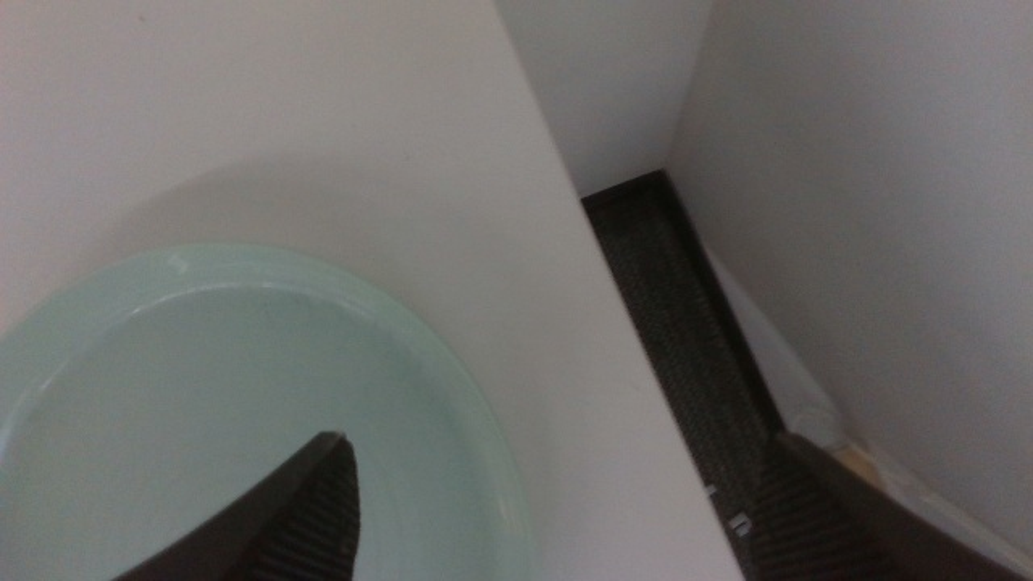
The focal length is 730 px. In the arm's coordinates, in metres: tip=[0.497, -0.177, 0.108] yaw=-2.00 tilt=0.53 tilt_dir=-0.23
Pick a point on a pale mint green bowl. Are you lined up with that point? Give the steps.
Pale mint green bowl: pixel (220, 349)
Spot straight below the gripper: (575, 458)
Offset right in the image ≈ -0.112 m
Offset up in the image ≈ 0.033 m
Image right, in the arm's axes = (cos(yaw), sin(yaw)) = (cos(-2.00), sin(-2.00)) = (-0.416, -0.909)
Image up, in the arm's axes = (-sin(yaw), cos(yaw)) = (0.909, -0.416)
Move = offset right * image right + offset up * image up = -0.112 * (-0.416, -0.909) + 0.033 * (0.909, -0.416) = (0.077, 0.088) m
Goal = tip + move = (0.497, -0.177) + (0.077, 0.088) = (0.574, -0.089) m
Length of the move = sqrt(0.077^2 + 0.088^2) = 0.117 m
Lined up (within 0.02 m)? 0.117 >= 0.02, so no
